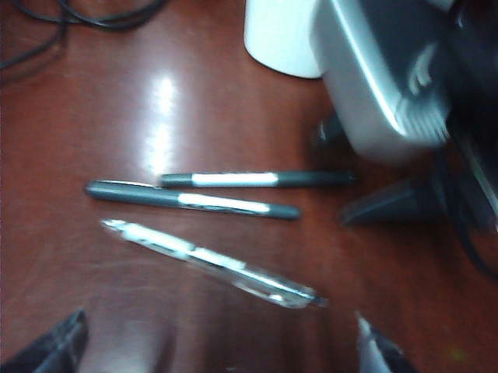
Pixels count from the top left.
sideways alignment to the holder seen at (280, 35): Right 26 millimetres
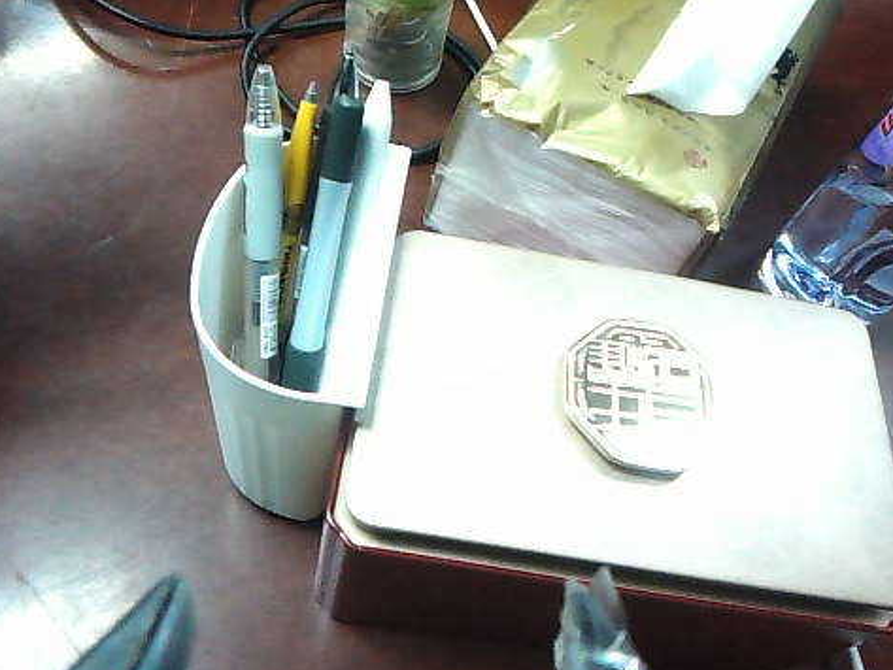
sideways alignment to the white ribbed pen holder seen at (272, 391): Left 38 millimetres
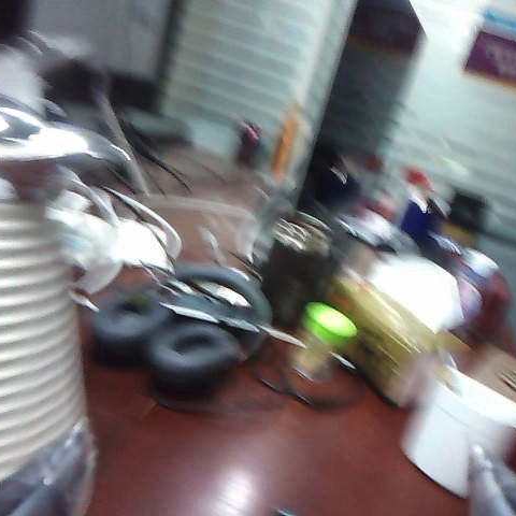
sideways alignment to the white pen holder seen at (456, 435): Right 138 millimetres
